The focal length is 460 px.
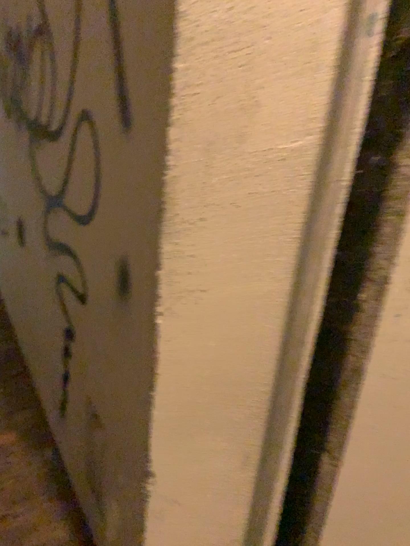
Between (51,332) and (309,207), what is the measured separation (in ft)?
5.02

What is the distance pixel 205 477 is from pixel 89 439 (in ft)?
1.63

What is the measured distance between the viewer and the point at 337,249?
797mm

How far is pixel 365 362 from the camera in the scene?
0.93 meters

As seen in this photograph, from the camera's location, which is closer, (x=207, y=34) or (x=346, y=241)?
(x=207, y=34)

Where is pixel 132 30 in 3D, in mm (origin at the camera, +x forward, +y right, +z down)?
(742, -117, -387)

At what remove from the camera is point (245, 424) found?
0.88 m

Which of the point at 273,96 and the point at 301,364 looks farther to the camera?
the point at 301,364

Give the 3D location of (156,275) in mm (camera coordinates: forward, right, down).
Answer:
(755, -80, 13)

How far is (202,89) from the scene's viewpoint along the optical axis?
63 cm

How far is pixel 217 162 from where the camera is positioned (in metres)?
0.67

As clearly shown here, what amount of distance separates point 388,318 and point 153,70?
620 millimetres

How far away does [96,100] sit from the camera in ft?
3.31

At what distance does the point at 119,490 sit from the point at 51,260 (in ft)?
2.51

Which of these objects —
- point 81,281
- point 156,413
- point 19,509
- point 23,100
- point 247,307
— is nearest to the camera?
point 247,307

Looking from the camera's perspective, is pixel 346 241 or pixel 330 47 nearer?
pixel 330 47

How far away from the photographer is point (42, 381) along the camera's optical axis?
2.02 metres

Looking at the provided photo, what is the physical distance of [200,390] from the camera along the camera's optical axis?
0.82 meters

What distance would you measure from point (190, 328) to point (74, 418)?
2.66ft

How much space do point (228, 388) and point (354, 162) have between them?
45 cm

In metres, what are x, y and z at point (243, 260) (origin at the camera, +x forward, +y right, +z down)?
(0.74, 0.06, -0.01)

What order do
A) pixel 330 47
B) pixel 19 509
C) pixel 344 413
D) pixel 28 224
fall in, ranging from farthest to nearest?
1. pixel 28 224
2. pixel 19 509
3. pixel 344 413
4. pixel 330 47

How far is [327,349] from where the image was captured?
94 centimetres
